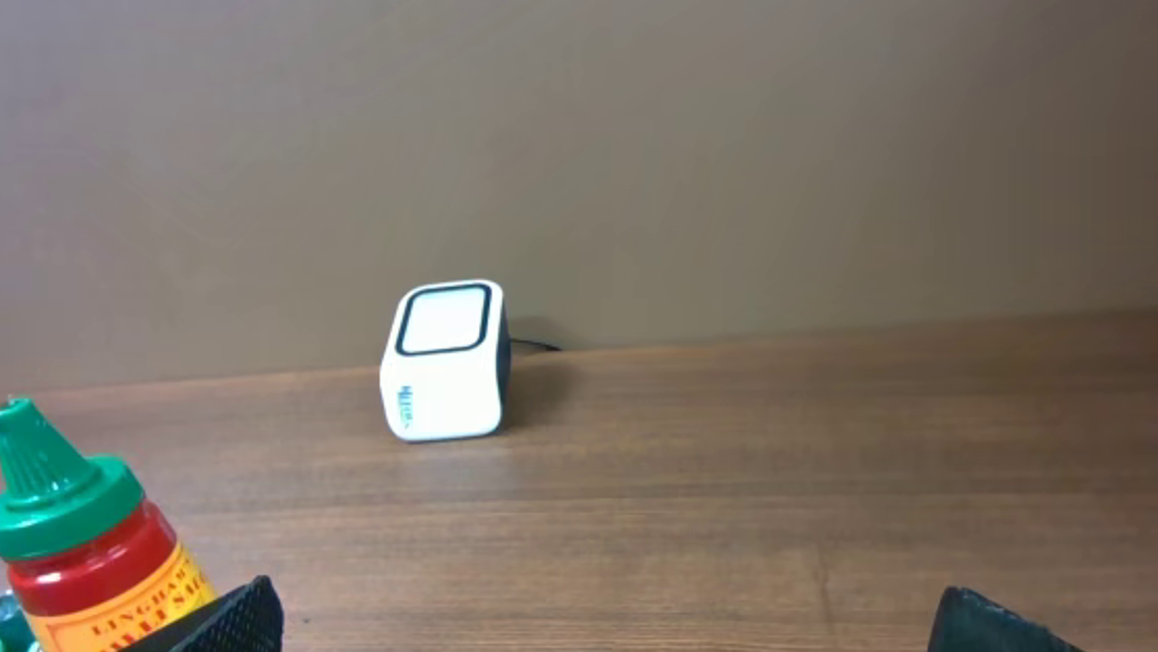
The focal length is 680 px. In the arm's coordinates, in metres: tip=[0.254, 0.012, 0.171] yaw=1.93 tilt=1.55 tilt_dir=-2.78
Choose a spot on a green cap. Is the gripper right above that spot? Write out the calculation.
Green cap: at (69, 495)
Spot straight below the gripper: below the image
Gap right in the image ≈ -0.169 m
Gap up in the image ≈ 0.096 m
Image right, in the arm's axes = (cos(yaw), sin(yaw)) = (cos(1.93), sin(1.93)) = (-0.352, 0.936)
Image up, in the arm's axes = (-sin(yaw), cos(yaw)) = (-0.936, -0.352)
Move = gap right × image right + gap up × image up = -0.169 × (-0.352, 0.936) + 0.096 × (-0.936, -0.352) = (-0.030, -0.192) m
Target = tip + move = (0.254, 0.012) + (-0.030, -0.192) = (0.224, -0.180) m
Distance to move = √((-0.030)² + (-0.192)²) = 0.194 m
Lined up (within 0.02 m)? 0.194 ≥ 0.02, so no
